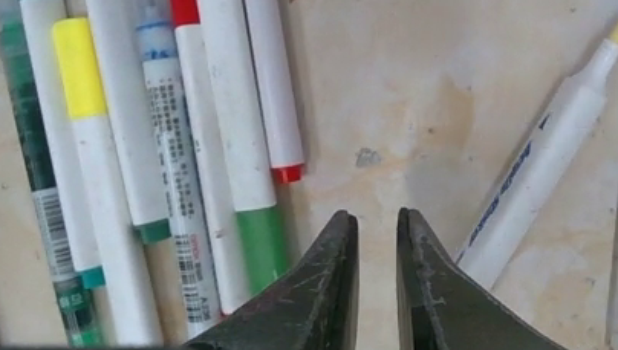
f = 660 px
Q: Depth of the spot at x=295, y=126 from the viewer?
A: Around 0.196 metres.
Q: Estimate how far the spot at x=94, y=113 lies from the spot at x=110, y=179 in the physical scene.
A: Around 0.021 metres.
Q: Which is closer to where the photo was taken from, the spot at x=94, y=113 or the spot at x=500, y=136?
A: The spot at x=500, y=136.
